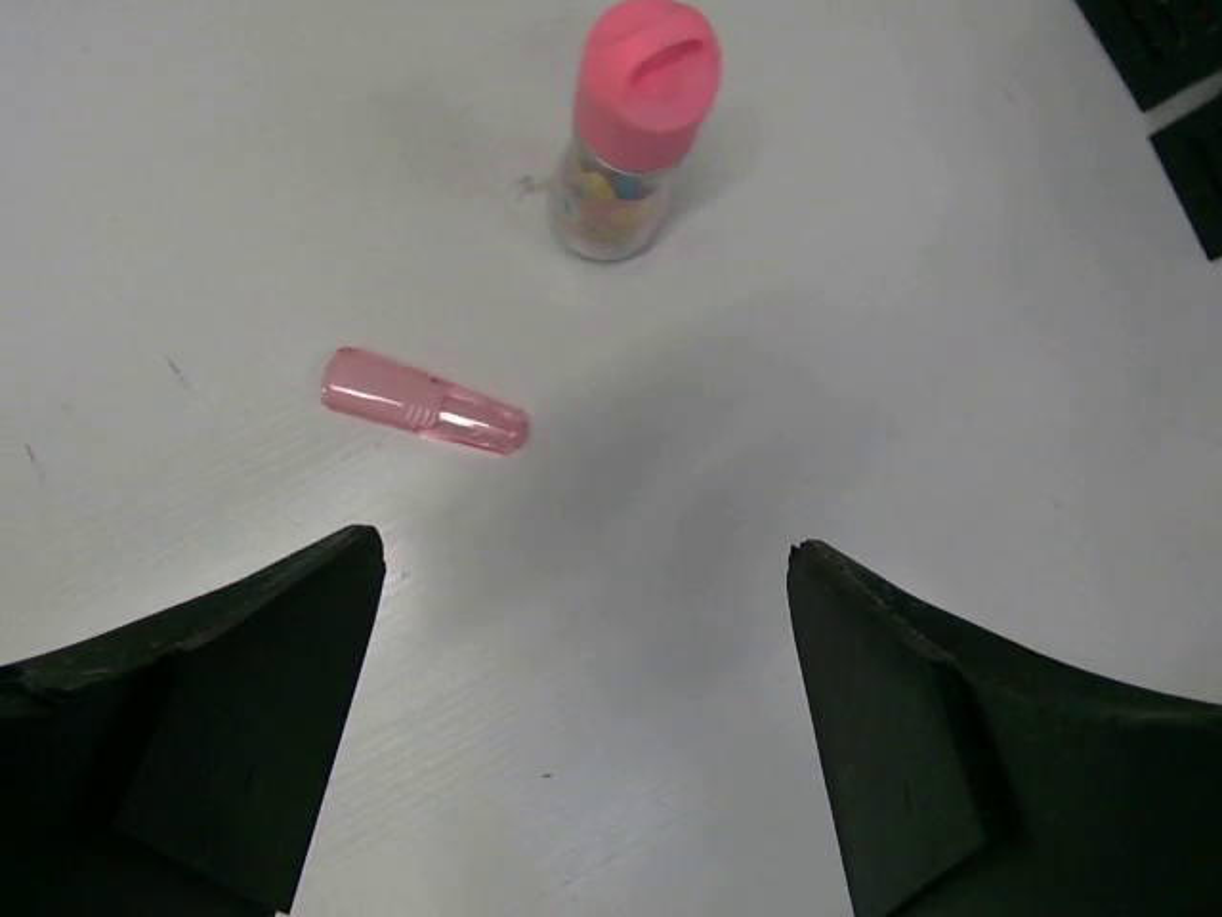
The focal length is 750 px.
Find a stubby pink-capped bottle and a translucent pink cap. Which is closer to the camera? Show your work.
Stubby pink-capped bottle: at (632, 136), depth ≈ 22.4 cm
Translucent pink cap: at (424, 404), depth ≈ 31.4 cm
Comparison: 22.4 < 31.4
Closer: stubby pink-capped bottle
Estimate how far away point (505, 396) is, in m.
0.33
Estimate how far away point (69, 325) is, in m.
0.30
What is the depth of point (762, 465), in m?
0.34
